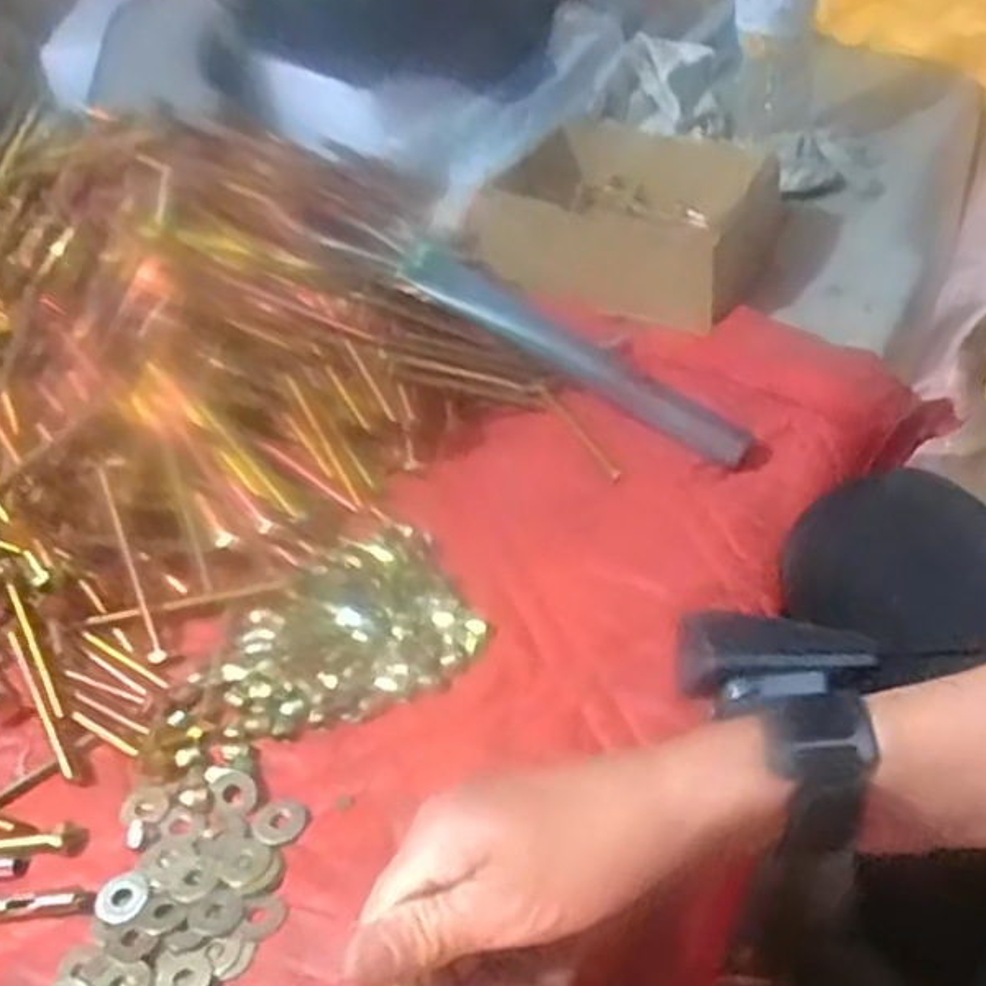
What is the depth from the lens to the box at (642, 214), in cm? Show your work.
Edges: (474, 199), (771, 252)
Real span across the line of sight ≈ 22.2 cm
Apparent span = √((771 − 474)² + (252 − 199)²) = 302 px
Focal length ≈ 1050 px
Distance = focal length × real span / apparent span = 1050 × 22.2 / 302 = 77.2 cm
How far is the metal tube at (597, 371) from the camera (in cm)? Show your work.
Edges: (406, 255), (747, 460)
Real span across the line of sight ≈ 23.6 cm
Apparent span = √((747 − 406)² + (460 − 255)²) = 398 px
Distance = focal length × real span / apparent span = 1050 × 23.6 / 398 = 62.3 cm
